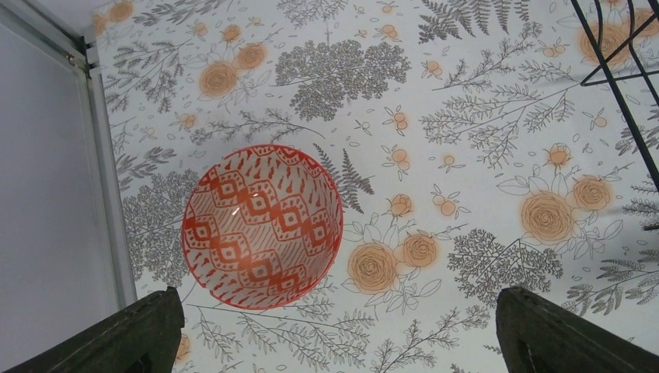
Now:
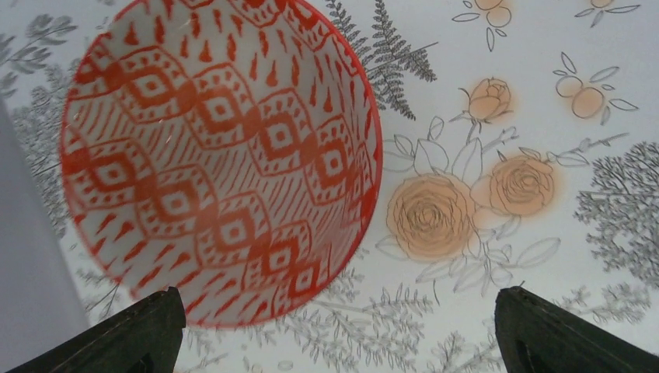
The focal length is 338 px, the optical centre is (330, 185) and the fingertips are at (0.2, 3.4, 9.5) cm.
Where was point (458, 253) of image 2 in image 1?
[388, 288]
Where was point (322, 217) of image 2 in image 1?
[312, 262]
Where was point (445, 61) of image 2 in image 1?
[378, 185]
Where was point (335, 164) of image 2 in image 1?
[320, 233]
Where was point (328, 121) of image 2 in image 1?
[317, 211]
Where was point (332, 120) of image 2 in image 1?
[320, 210]
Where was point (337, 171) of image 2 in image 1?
[321, 237]
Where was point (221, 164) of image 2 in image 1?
[255, 233]
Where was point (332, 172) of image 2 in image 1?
[319, 238]
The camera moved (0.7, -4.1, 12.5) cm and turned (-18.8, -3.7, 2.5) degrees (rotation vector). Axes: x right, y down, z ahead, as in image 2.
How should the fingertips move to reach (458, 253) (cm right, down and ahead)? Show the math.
In image 1: (388, 288)
Lens distortion: small
With the camera's turn undone = (388, 288) rotated by (18.8, 3.7, -2.5) degrees = (410, 172)
Shift in y = 172 - 253 = -81 px
Pixels from centre = 172 - 185 = -13 px
Depth = (focal length * move down - pixels from centre * move ahead) / shift = (338 * (-4.1) - (-13) * 12.5) / (-81) = (-1385.8 - (-162.5)) / (-81) = -1223.3 / (-81) = 15.1 cm
Right of the camera = (x - centre x) * depth / focal length = (458 - 330) * 15.1 / 338 = 5.7 cm
Down from the camera = (y - centre y) * depth / focal length = (253 - 185) * 15.1 / 338 = 3.0 cm
From the fingertips = (right, down, depth) - fingertips = (5.7, 3.0, 15.1) - (0.2, 3.4, 9.5) = (5.5, -0.4, 5.6) cm
Between the fingers? no
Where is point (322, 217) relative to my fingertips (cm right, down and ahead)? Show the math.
In image 1: (312, 262)
Lens distortion: small
With the camera's turn undone = (312, 262) rotated by (18.8, 3.7, -2.5) degrees = (335, 150)
Shift in y = 150 - 217 = -67 px
Pixels from centre = 150 - 185 = -35 px
Depth = (focal length * move down - pixels from centre * move ahead) / shift = (338 * (-4.1) - (-35) * 12.5) / (-67) = (-1385.8 - (-437.5)) / (-67) = -948.3 / (-67) = 14.2 cm
Right of the camera = (x - centre x) * depth / focal length = (322 - 330) * 14.2 / 338 = -0.3 cm
Down from the camera = (y - centre y) * depth / focal length = (217 - 185) * 14.2 / 338 = 1.3 cm
From the fingertips = (right, down, depth) - fingertips = (-0.3, 1.3, 14.2) - (0.2, 3.4, 9.5) = (-0.5, -2.1, 4.7) cm
Between the fingers? no
